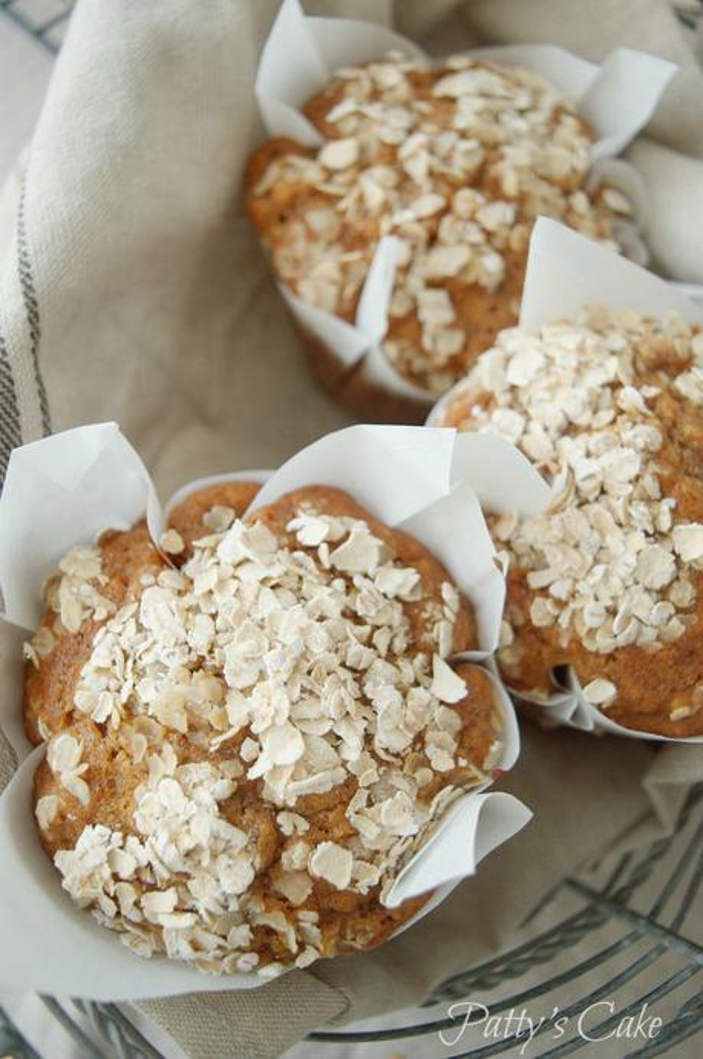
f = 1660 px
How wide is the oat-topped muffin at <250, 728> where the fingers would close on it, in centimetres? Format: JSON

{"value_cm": 7.5}

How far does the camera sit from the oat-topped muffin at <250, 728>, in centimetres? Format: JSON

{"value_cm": 24.6}

